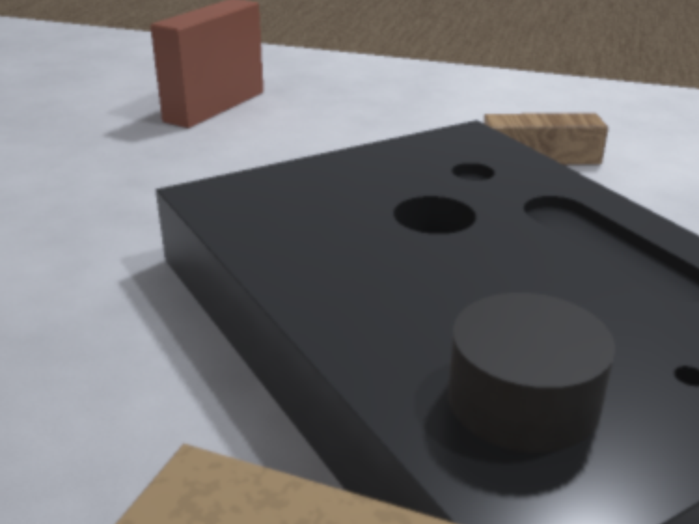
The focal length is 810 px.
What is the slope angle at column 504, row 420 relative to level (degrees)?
90
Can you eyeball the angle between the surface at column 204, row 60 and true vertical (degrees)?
0
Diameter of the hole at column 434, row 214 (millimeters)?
29
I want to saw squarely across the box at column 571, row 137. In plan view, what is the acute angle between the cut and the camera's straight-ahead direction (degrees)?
3
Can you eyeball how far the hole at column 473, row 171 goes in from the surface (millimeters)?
5
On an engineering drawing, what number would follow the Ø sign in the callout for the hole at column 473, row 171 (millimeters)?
17
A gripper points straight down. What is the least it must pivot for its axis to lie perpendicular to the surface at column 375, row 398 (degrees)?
0
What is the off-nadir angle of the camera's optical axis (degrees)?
59
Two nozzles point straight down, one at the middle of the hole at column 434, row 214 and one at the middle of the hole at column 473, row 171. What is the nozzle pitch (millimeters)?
40
